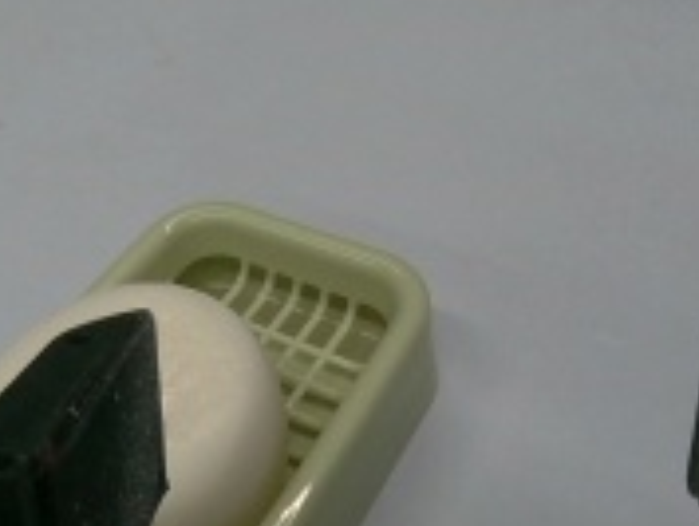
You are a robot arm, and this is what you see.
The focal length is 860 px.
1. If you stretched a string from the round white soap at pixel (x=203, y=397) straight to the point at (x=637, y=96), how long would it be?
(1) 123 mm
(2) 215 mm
2
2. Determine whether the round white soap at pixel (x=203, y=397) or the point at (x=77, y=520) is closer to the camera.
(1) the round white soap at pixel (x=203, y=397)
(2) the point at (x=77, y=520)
2
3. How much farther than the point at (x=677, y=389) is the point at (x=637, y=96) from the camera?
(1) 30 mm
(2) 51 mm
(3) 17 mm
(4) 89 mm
4
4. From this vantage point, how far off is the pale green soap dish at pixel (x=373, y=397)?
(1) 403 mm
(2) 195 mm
2
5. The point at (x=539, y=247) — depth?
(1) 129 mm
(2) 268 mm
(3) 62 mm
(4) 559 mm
2
